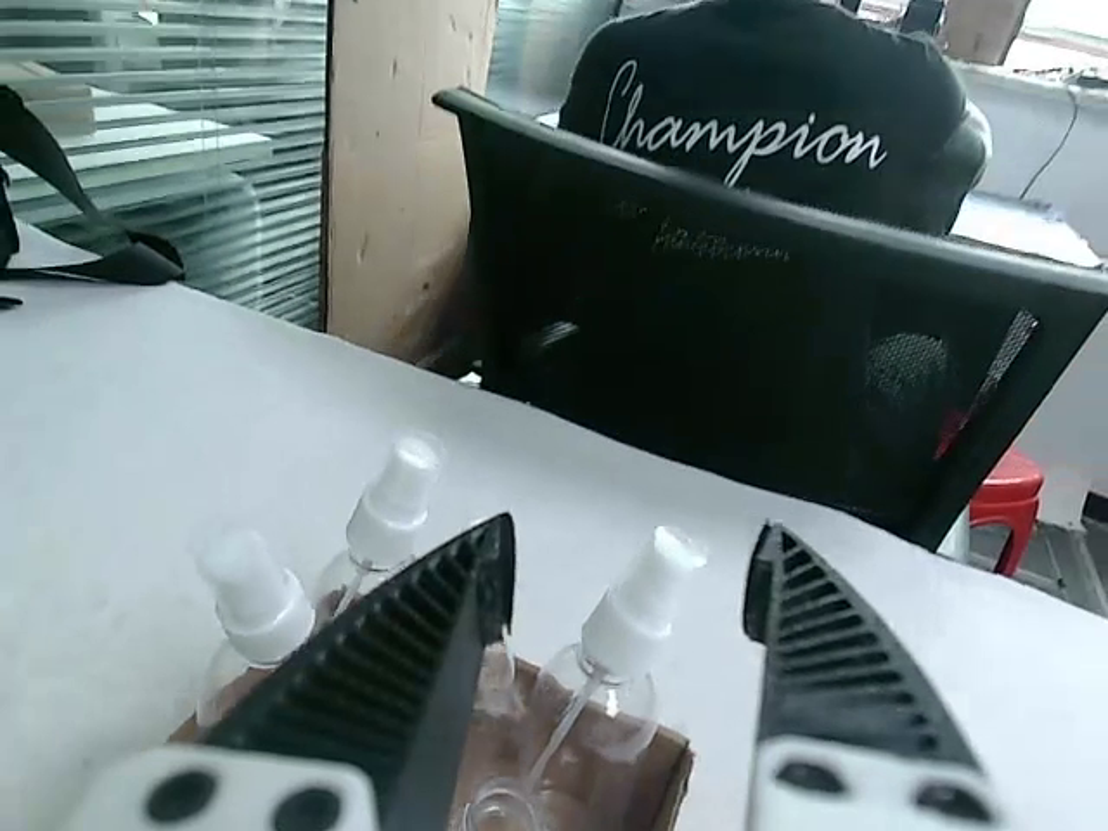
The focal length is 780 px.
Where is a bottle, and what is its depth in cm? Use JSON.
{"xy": [390, 511], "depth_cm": 26.2}
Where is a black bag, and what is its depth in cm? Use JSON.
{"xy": [148, 260], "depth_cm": 62.3}
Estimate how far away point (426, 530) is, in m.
0.43
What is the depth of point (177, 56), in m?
0.83
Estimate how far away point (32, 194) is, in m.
0.69
